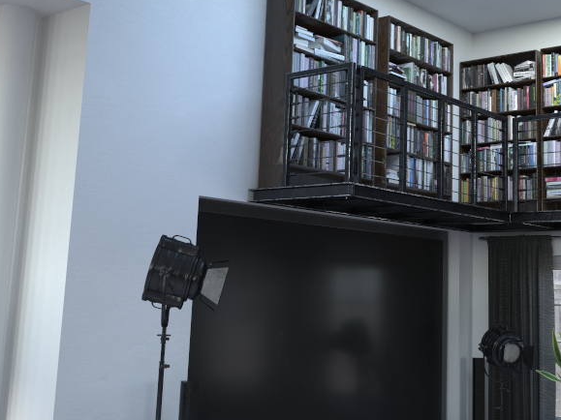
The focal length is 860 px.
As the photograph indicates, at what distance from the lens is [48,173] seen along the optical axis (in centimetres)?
547

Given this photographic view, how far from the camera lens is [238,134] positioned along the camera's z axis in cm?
627

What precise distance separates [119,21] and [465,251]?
14.5 ft

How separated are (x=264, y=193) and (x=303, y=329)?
128 centimetres

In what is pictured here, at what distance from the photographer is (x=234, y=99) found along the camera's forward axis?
6.25 meters

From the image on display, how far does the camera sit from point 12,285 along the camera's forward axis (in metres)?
5.61

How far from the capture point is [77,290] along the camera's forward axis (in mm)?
5276

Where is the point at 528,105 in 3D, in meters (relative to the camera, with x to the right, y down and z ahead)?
(2.37, -1.00, 8.00)

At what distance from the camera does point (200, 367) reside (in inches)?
240

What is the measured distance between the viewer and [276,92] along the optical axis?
634 centimetres

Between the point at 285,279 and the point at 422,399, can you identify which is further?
the point at 422,399

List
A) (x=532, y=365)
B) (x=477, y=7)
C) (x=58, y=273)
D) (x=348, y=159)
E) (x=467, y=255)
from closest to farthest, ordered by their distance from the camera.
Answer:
(x=58, y=273), (x=348, y=159), (x=532, y=365), (x=477, y=7), (x=467, y=255)

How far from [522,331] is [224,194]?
3521 mm

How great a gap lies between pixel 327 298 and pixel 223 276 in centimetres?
236

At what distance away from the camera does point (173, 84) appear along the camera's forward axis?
584 centimetres

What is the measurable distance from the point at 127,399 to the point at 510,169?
4298mm

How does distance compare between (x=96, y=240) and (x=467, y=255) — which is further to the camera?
(x=467, y=255)

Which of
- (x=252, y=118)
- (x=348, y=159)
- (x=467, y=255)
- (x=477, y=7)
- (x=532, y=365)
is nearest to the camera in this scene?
(x=348, y=159)

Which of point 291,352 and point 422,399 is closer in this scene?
point 291,352

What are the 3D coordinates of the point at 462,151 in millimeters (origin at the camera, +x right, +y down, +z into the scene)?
(1828, -583, 8497)

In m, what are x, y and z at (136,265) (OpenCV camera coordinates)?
(-0.90, 0.34, 5.59)

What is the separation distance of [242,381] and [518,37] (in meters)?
4.49

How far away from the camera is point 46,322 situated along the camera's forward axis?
5309mm
